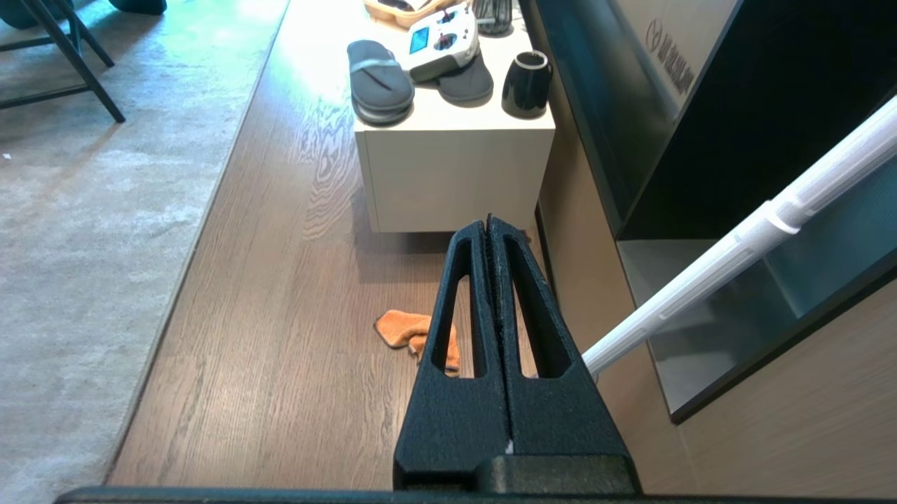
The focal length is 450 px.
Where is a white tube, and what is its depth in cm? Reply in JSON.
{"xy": [867, 148], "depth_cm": 34.9}
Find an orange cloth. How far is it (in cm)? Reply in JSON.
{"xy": [403, 327], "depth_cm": 102.0}
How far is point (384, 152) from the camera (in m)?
0.875
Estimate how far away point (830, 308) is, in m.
0.353
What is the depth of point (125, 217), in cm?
120.3
